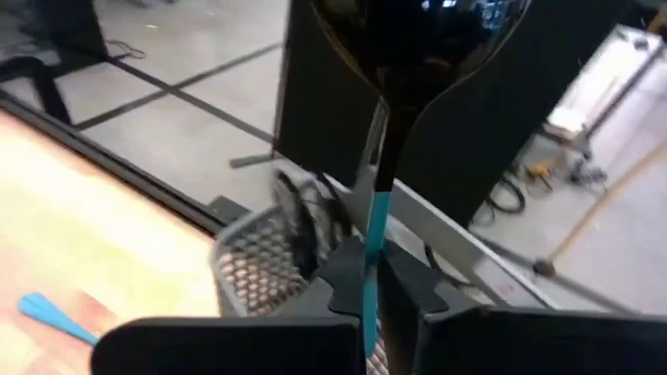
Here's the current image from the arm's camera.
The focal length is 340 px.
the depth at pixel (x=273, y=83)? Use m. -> 2.344
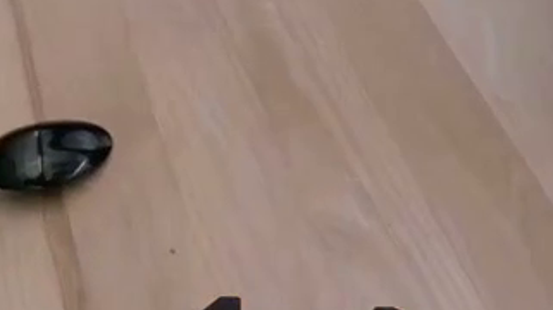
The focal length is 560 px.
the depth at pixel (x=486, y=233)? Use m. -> 0.220
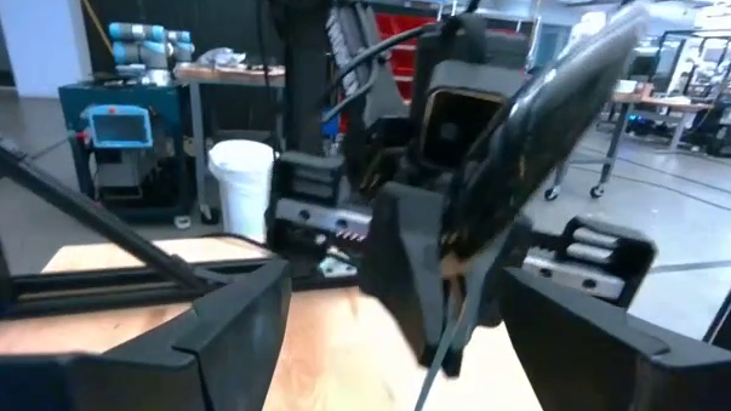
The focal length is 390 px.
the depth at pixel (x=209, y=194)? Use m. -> 2.642
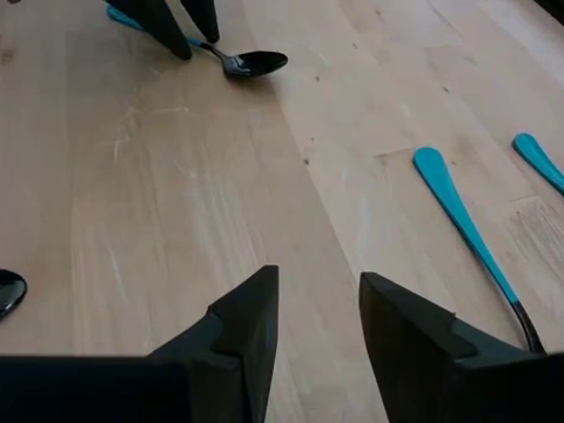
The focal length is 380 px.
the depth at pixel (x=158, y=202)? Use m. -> 0.221
